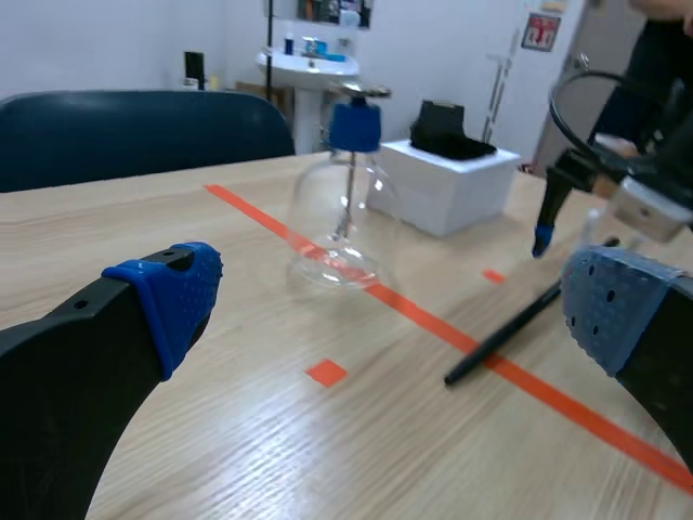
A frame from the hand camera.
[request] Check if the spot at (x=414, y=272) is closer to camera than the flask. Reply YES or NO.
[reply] NO
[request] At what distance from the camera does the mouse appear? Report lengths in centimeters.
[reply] No mouse in view, so I can't say.
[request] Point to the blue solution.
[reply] I can't find the blue solution in this picture.
